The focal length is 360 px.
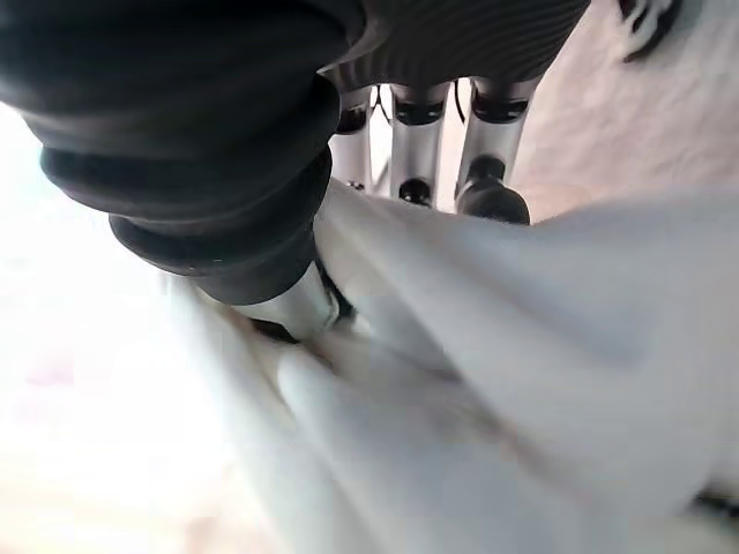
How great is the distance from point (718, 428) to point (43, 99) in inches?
4.95

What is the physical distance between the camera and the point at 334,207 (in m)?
0.07

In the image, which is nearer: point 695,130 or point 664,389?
point 664,389

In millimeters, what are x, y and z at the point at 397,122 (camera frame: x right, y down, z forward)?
(15, -61, 129)

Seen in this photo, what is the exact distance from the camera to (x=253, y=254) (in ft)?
0.20

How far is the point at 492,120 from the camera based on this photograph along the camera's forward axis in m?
0.12

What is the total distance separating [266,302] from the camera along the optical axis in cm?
7.5

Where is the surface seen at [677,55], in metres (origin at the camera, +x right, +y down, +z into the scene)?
(0.532, -0.393, 0.589)

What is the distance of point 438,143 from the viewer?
0.13 metres

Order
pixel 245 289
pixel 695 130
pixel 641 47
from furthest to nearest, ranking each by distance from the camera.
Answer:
pixel 641 47 → pixel 695 130 → pixel 245 289

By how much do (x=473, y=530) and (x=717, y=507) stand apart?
0.187ft

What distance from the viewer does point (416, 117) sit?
0.373 ft

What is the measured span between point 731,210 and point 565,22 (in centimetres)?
5.8

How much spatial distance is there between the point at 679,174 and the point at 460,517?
2.206 feet

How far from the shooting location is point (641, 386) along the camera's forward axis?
7.7 centimetres

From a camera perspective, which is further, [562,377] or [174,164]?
[562,377]

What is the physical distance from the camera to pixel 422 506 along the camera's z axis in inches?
2.89
